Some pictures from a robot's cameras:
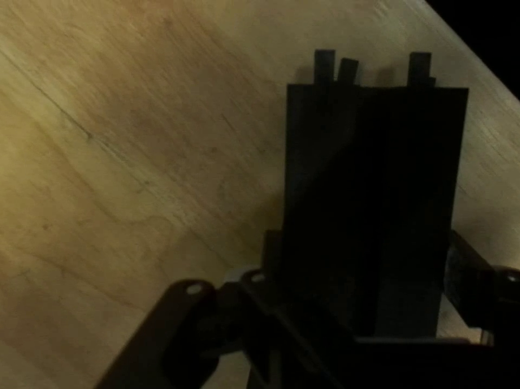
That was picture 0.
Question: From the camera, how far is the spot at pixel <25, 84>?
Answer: I'd say 7.6 in.

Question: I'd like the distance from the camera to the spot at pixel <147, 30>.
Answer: It's about 7.2 in away.

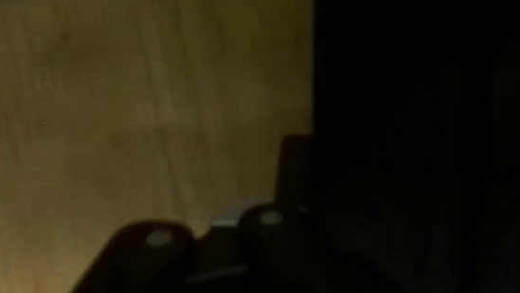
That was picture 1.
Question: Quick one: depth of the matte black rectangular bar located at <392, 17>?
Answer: Roughly 5.5 in from the viewpoint.

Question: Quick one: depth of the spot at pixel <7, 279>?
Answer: Approximately 8.2 in.

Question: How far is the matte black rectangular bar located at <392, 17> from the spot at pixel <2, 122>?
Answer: Estimated: 4.4 in.

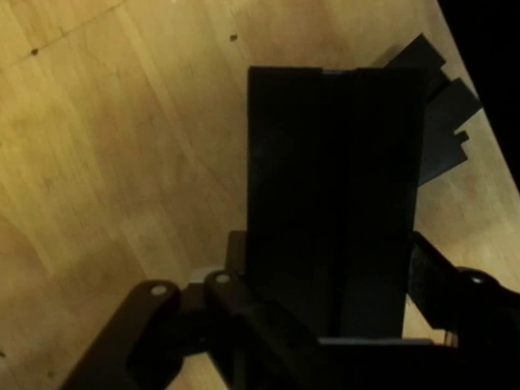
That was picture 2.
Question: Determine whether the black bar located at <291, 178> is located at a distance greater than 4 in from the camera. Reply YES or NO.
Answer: YES

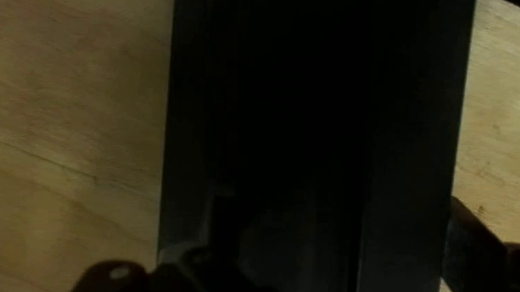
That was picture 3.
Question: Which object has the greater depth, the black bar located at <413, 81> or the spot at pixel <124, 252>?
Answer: The spot at pixel <124, 252>, it's more distant.

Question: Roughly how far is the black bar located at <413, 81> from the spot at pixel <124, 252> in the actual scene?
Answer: Looks like 6.9 in.

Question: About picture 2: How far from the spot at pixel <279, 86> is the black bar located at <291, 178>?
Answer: That's roughly 1.3 in.

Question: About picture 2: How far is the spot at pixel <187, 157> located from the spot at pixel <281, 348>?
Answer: About 10.0 in.

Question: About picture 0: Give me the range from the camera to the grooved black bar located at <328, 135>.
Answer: I'd estimate 5.5 in.

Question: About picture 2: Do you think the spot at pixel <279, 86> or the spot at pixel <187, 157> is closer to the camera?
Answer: The spot at pixel <279, 86> is closest.

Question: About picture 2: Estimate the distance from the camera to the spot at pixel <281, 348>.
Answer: 3.3 in or so.

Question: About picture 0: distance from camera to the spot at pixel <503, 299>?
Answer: About 4.0 in.

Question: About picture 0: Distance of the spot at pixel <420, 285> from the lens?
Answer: About 5.8 in from the camera.

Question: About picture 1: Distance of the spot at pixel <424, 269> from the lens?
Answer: Approximately 6.2 in.

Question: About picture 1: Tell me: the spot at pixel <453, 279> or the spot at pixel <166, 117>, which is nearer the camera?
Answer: The spot at pixel <453, 279> is the nearer one.

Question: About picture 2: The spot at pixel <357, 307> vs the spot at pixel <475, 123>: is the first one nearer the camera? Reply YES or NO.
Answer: YES

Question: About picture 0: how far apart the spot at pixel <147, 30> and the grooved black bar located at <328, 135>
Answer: It comes to 4.0 in.

